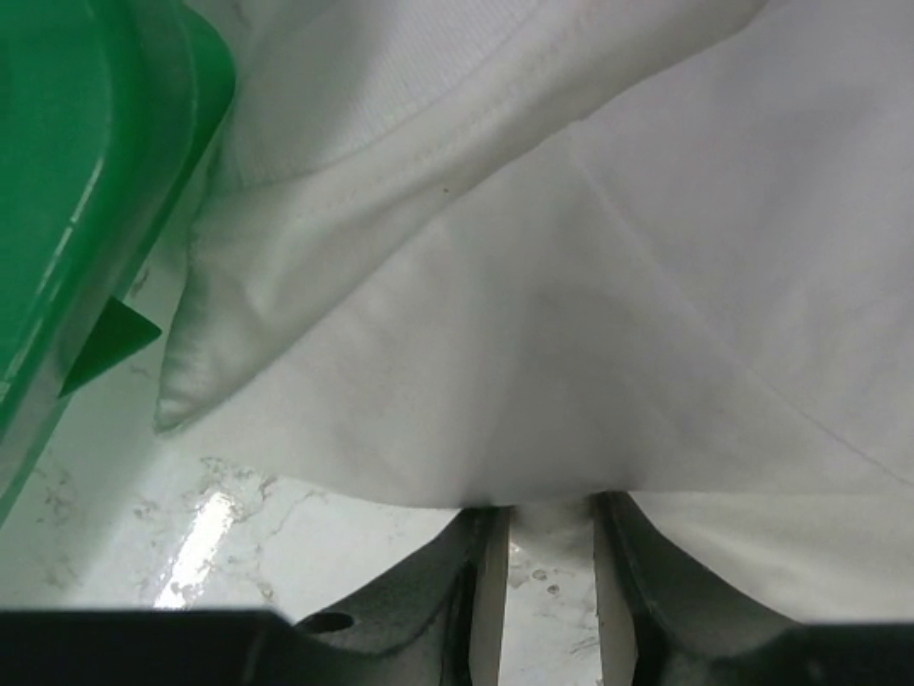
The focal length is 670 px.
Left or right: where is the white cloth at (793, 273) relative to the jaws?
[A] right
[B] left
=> A
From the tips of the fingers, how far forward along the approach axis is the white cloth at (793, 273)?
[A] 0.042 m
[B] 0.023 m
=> B
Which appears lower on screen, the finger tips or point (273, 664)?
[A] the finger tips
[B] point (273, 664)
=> B
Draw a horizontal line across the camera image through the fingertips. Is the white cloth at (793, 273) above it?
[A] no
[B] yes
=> B
